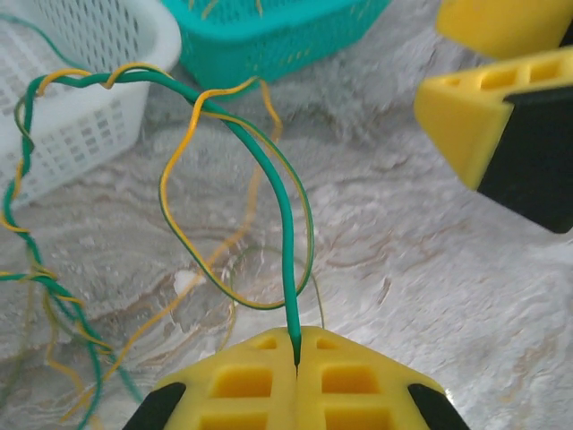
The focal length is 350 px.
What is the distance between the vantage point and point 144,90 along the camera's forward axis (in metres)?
0.22

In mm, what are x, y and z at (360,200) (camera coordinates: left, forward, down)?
(-60, 304, -13)

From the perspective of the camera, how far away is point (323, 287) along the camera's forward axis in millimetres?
265

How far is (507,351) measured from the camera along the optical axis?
27.0 centimetres

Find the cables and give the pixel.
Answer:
[267, 170]

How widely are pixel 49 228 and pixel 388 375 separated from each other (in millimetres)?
260

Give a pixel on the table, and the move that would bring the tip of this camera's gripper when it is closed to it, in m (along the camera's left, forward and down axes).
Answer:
[430,269], offset (-0.113, 0.195, 0.009)

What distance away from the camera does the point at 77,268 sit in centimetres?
23.7

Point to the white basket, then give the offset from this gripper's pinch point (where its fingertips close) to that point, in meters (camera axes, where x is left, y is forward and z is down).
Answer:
(81, 116), offset (0.104, 0.078, -0.083)

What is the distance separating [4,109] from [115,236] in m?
0.14

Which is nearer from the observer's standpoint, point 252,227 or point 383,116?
point 252,227

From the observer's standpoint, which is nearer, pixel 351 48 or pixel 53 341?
pixel 53 341

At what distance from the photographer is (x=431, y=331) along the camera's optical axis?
0.869ft

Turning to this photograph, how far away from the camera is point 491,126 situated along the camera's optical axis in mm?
103

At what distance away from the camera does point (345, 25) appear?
1.039ft

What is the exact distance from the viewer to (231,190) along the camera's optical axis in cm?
28.4

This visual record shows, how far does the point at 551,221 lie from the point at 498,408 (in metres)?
0.20

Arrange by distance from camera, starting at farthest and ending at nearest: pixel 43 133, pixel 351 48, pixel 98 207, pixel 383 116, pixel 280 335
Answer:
pixel 351 48, pixel 383 116, pixel 98 207, pixel 43 133, pixel 280 335

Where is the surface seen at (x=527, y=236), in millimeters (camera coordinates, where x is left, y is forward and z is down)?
(-219, 321, 20)

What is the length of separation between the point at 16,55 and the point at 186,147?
16.2cm
